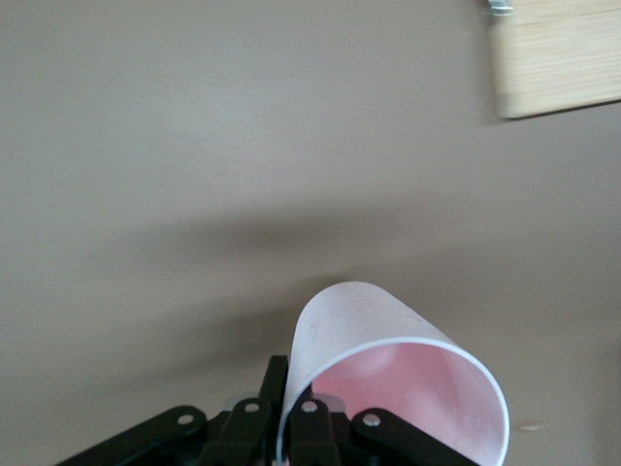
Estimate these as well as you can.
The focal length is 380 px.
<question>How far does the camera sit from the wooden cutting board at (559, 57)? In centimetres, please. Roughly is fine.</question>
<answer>About 24 cm.</answer>
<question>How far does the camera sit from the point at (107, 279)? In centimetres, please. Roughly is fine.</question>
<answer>About 24 cm.</answer>
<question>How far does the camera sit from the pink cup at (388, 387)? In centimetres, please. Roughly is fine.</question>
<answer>About 20 cm.</answer>
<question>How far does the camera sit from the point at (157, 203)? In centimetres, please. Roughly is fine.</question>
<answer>About 23 cm.</answer>
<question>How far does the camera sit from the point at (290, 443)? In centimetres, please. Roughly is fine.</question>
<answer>About 10 cm.</answer>
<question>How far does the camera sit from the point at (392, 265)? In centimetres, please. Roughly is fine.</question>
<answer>About 26 cm.</answer>
